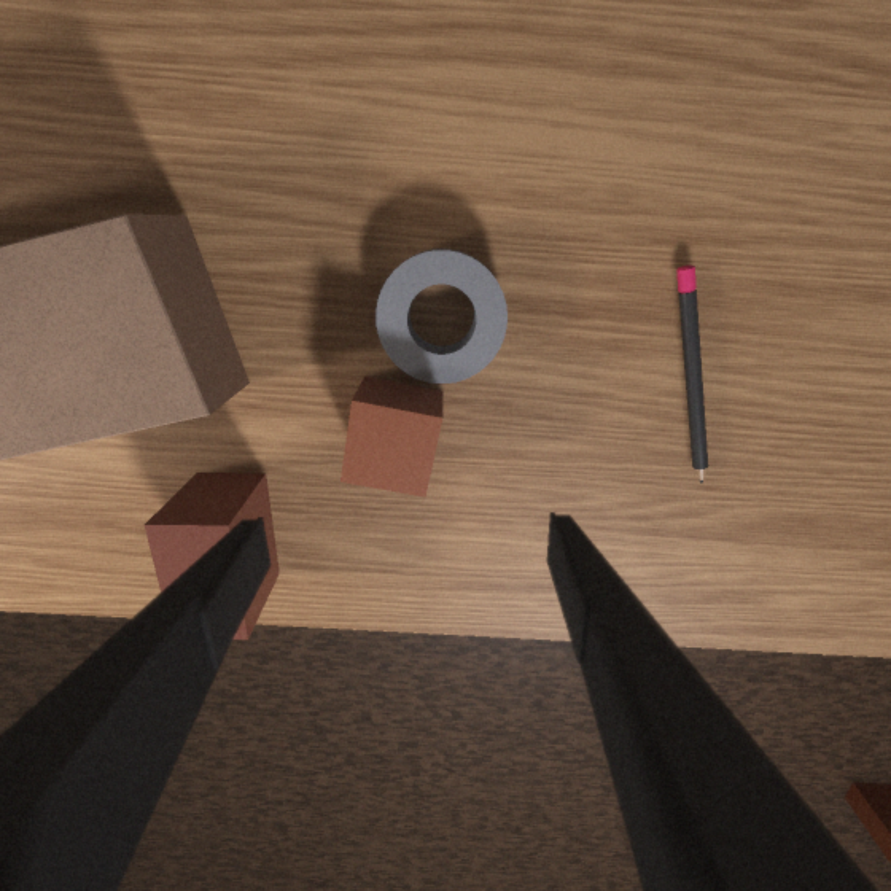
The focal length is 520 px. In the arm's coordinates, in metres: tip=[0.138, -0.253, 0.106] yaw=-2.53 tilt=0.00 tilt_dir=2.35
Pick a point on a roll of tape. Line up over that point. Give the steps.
Roll of tape: pixel (424, 352)
Spot straight below the gripper: (426, 378)
Gap right in the picture ≈ -0.001 m
Gap up in the picture ≈ 0.013 m
Picture right, in the arm's axes = (cos(yaw), sin(yaw)) = (cos(-2.53), sin(-2.53)) = (-0.819, -0.574)
Picture up, in the arm's axes = (-sin(yaw), cos(yaw)) = (0.574, -0.819)
Move = gap right · picture right + gap up · picture up = -0.001 · (-0.819, -0.574) + 0.013 · (0.574, -0.819) = (0.008, -0.010) m
Target = tip + move = (0.138, -0.253) + (0.008, -0.010) = (0.146, -0.263) m
Length of the move = √(0.008² + (-0.010)²) = 0.013 m
Lined up already (within 0.02 m)? 0.013 < 0.02, so yes
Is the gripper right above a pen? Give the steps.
Pen: pixel (692, 368)
Spot straight below the gripper: (426, 378)
Gap right in the picture ≈ 0.133 m
Gap up in the picture ≈ 0.001 m
Picture right, in the arm's axes = (cos(yaw), sin(yaw)) = (cos(-2.53), sin(-2.53)) = (-0.819, -0.574)
Picture up, in the arm's axes = (-sin(yaw), cos(yaw)) = (0.574, -0.819)
Move = gap right · picture right + gap up · picture up = 0.133 · (-0.819, -0.574) + 0.001 · (0.574, -0.819) = (-0.108, -0.077) m
Target = tip + move = (0.138, -0.253) + (-0.108, -0.077) = (0.030, -0.330) m
Length of the move = √((-0.108)² + (-0.077)²) = 0.133 m
Lined up (within 0.02 m)? 0.133 ≥ 0.02, so no
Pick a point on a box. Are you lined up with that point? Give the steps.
Box: pixel (108, 333)
Spot straight below the gripper: (426, 378)
Gap right in the picture ≈ -0.126 m
Gap up in the picture ≈ 0.031 m
Picture right, in the arm's axes = (cos(yaw), sin(yaw)) = (cos(-2.53), sin(-2.53)) = (-0.819, -0.574)
Picture up, in the arm's axes = (-sin(yaw), cos(yaw)) = (0.574, -0.819)
Move = gap right · picture right + gap up · picture up = -0.126 · (-0.819, -0.574) + 0.031 · (0.574, -0.819) = (0.121, 0.047) m
Target = tip + move = (0.138, -0.253) + (0.121, 0.047) = (0.259, -0.206) m
Length of the move = √(0.121² + 0.047²) = 0.130 m
Lined up (within 0.02 m)? 0.130 ≥ 0.02, so no
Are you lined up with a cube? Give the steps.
Cube: pixel (392, 436)
Spot straight below the gripper: (426, 378)
Gap right in the picture ≈ -0.016 m
Gap up in the picture ≈ -0.021 m
Picture right, in the arm's axes = (cos(yaw), sin(yaw)) = (cos(-2.53), sin(-2.53)) = (-0.819, -0.574)
Picture up, in the arm's axes = (-sin(yaw), cos(yaw)) = (0.574, -0.819)
Move = gap right · picture right + gap up · picture up = -0.016 · (-0.819, -0.574) + (-0.021) · (0.574, -0.819) = (0.001, 0.026) m
Target = tip + move = (0.138, -0.253) + (0.001, 0.026) = (0.139, -0.227) m
Length of the move = √(0.001² + 0.026²) = 0.026 m
Lined up (within 0.02 m)? 0.026 ≥ 0.02, so no
